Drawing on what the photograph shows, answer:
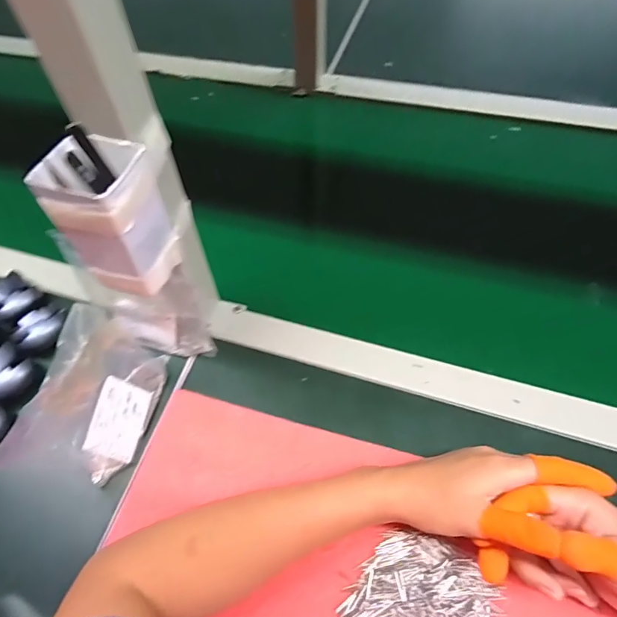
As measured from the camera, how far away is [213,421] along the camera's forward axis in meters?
0.389

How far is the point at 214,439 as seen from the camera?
0.378 meters

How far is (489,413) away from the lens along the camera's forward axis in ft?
1.334

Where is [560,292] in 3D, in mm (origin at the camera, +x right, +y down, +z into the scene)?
(282, -12, 516)

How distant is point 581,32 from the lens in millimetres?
1079

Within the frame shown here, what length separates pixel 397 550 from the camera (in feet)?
1.092

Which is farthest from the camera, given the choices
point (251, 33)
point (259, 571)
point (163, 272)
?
point (251, 33)

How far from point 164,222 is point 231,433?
0.640 ft

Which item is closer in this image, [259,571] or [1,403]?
[259,571]

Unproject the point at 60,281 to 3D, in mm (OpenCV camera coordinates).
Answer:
(-306, -31, 505)

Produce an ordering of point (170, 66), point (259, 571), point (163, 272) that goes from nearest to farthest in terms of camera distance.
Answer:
point (259, 571)
point (163, 272)
point (170, 66)

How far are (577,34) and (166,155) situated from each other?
113.6cm

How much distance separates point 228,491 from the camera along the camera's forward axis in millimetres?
351

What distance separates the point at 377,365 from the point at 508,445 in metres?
0.138

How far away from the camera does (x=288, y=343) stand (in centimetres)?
45.5

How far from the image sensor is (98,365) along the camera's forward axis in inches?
14.06

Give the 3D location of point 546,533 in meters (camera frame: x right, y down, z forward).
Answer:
(0.139, 0.134, 0.248)

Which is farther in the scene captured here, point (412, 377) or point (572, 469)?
point (412, 377)

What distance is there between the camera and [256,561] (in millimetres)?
287

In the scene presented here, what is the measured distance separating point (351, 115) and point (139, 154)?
0.507 meters

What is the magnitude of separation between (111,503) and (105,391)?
107 millimetres

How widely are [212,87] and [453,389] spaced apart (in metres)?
0.586
